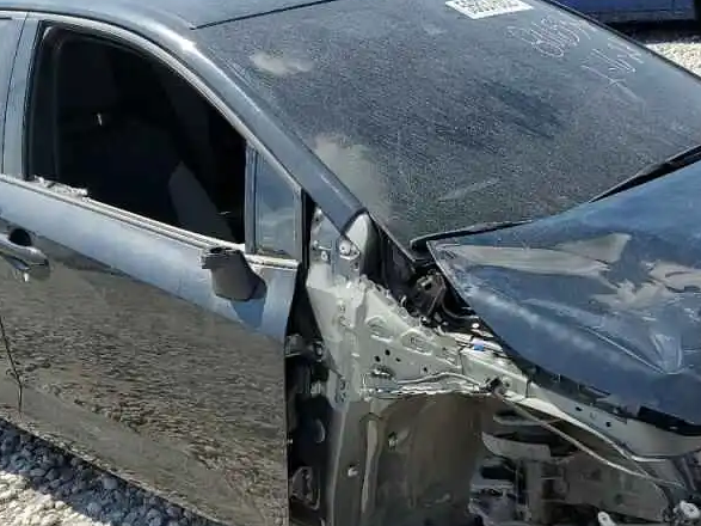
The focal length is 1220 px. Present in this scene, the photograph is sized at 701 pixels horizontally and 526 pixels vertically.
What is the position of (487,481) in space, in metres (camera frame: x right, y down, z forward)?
(0.34, 0.54, 3.02)

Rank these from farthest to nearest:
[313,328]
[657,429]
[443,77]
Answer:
[443,77]
[313,328]
[657,429]

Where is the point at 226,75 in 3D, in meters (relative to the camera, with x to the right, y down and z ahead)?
(-0.32, -0.48, 3.19)

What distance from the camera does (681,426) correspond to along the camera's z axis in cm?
240

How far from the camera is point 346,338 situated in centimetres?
283

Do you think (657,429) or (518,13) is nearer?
(657,429)

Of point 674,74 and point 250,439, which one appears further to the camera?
point 674,74

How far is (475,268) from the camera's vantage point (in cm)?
272

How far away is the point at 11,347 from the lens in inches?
148

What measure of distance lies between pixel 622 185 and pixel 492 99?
45 cm

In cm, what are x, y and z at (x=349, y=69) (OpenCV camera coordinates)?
(0, -52, 333)

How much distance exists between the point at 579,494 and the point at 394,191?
0.84 metres

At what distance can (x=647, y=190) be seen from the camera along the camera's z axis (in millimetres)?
3134

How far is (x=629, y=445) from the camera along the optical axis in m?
2.41

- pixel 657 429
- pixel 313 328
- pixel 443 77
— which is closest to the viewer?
pixel 657 429

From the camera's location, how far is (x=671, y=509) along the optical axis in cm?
257

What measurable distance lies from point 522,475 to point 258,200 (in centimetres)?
94

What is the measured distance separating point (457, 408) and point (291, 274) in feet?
1.69

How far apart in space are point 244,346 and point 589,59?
1.52 metres

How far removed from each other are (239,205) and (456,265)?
110cm

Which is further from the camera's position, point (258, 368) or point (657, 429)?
point (258, 368)

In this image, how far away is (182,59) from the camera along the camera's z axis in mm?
3278

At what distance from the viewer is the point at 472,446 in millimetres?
3015
